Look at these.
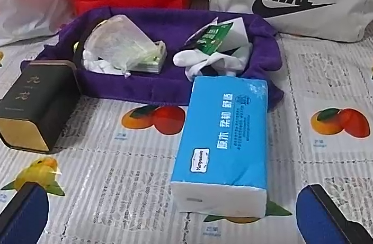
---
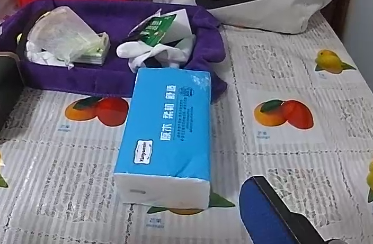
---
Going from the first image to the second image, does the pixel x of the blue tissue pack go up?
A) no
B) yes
A) no
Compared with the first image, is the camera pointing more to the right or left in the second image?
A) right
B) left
A) right
